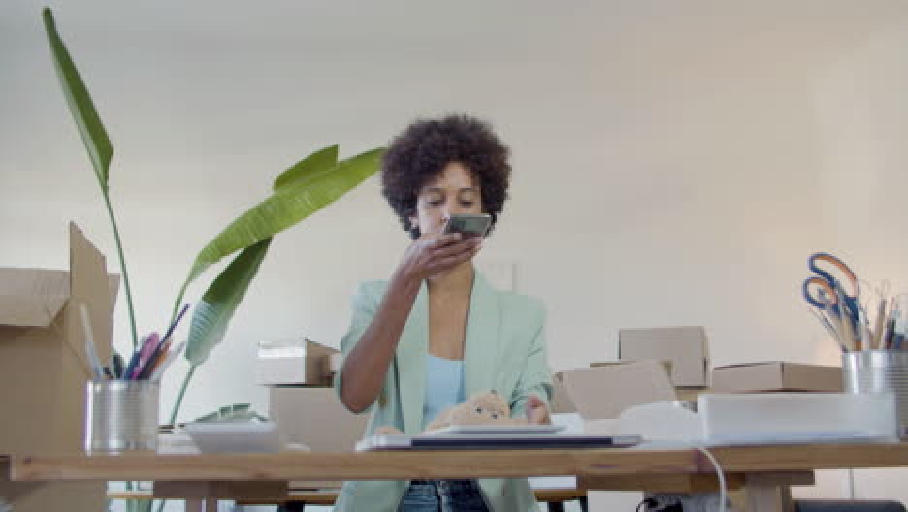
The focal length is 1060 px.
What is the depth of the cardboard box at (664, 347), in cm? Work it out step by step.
Edge pixels: (618, 356), (709, 356)
Real span across the view ≈ 30.6 cm
Span in pixels = 709 − 618 = 91 px
Depth = focal length × real span / span in pixels = 1060 × 30.6 / 91 = 356.4 cm
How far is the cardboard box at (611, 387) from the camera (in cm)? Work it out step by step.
Edge pixels: (567, 398), (673, 385)
Real span across the view ≈ 22.8 cm
Span in pixels = √((673 − 567)² + (398 − 385)²) = 107 px
Depth = focal length × real span / span in pixels = 1060 × 22.8 / 107 = 225.9 cm
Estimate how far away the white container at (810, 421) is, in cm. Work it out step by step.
Edge pixels: (700, 418), (897, 416)
Real span across the view ≈ 18.2 cm
Span in pixels = √((897 − 700)² + (418 − 416)²) = 197 px
Depth = focal length × real span / span in pixels = 1060 × 18.2 / 197 = 97.9 cm
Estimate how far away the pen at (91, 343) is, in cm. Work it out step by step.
Edge pixels: (80, 304), (100, 380)
Real span across the view ≈ 8.5 cm
Span in pixels = √((100 − 80)² + (380 − 304)²) = 79 px
Depth = focal length × real span / span in pixels = 1060 × 8.5 / 79 = 114.1 cm
